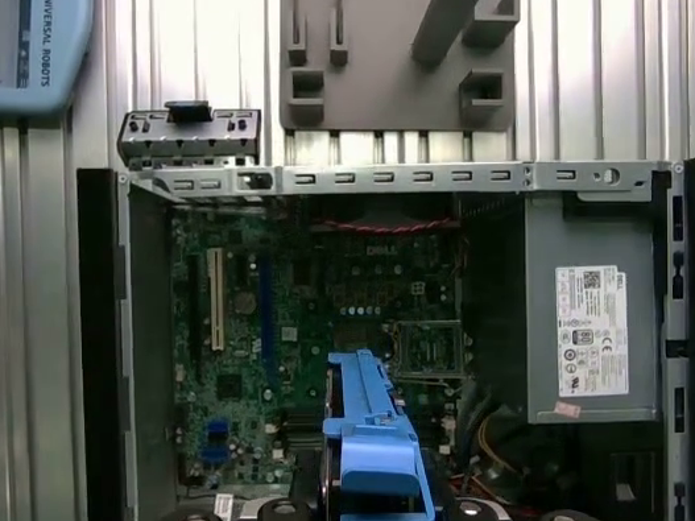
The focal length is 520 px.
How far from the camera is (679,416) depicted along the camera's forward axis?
1.000 ft

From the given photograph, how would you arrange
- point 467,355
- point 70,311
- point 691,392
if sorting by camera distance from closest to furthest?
point 691,392
point 467,355
point 70,311

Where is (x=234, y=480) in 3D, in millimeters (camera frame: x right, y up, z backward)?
(-99, -191, -445)

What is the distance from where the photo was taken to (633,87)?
47.7 cm

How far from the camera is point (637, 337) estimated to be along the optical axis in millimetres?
314

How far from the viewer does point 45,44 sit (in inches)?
16.68

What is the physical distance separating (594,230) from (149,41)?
0.399m

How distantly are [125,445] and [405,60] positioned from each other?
37.6 cm

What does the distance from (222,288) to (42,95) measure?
21.7 centimetres

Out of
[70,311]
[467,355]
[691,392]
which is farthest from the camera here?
[70,311]

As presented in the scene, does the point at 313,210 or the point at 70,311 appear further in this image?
the point at 70,311

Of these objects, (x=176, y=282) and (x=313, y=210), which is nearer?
(x=313, y=210)

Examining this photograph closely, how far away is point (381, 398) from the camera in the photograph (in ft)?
0.562

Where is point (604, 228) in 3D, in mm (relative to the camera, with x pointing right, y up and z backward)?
(153, 19, -313)

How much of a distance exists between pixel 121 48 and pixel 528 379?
43.2 cm

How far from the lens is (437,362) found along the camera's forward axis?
450mm

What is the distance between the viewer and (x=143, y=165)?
33.8 centimetres

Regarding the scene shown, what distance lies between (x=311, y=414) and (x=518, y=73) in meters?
0.354

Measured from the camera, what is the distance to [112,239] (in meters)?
0.290

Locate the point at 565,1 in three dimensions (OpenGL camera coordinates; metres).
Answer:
(0.197, 0.234, -0.476)

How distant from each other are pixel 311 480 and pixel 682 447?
0.911 ft

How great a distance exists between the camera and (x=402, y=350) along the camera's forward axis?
0.445m
